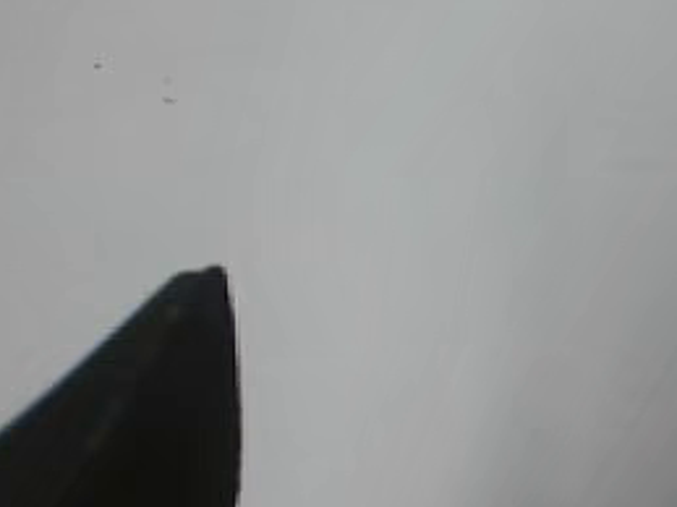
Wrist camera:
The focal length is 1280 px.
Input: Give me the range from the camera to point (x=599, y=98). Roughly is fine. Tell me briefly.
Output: Point (x=599, y=98) sits 40 cm from the camera.
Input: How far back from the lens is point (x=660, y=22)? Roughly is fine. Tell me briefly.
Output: Point (x=660, y=22) is at a depth of 41 cm.
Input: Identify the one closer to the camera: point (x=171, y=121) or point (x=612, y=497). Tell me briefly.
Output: Between point (x=171, y=121) and point (x=612, y=497), the one more in the foreground is point (x=612, y=497).
